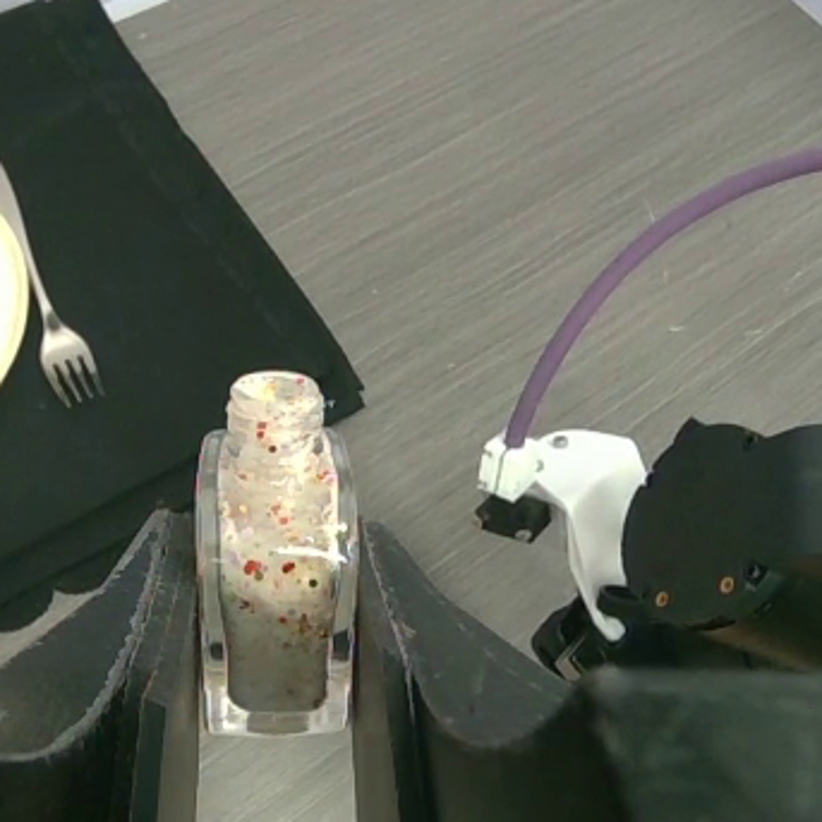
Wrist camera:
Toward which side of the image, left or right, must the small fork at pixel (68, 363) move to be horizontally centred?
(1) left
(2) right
(2) right

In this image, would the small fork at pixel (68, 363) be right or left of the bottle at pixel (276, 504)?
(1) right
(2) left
(2) left

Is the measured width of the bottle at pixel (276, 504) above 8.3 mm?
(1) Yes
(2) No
(1) Yes

